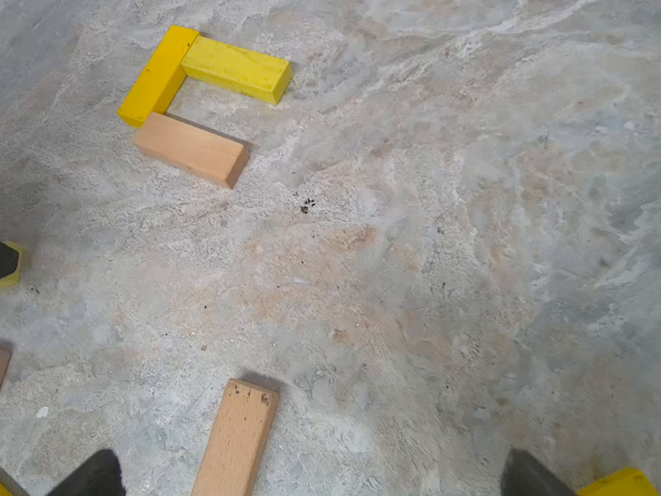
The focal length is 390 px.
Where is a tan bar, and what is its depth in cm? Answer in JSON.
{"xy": [228, 476], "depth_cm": 21.4}
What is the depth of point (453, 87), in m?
0.281
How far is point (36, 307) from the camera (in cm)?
29.2
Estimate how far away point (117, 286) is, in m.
0.284
